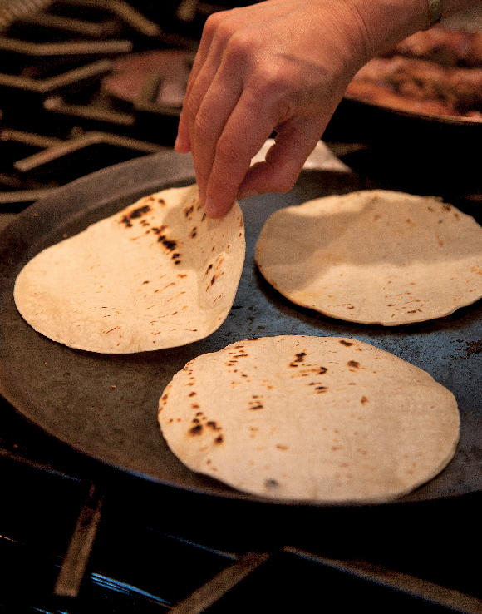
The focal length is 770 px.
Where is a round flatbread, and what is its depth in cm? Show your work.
Location: (311, 420)
Edge pixels: (159, 408), (458, 433)
Apparent size = sqrt((458 - 159)^2 + (433 - 408)^2) = 300 px
Real size: about 15.3 cm
Distance from the camera = focal length * real size / apparent size = 770 * 15.3 / 300 = 39.3 cm
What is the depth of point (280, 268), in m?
0.506
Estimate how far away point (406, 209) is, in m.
0.552
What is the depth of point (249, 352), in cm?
43.8
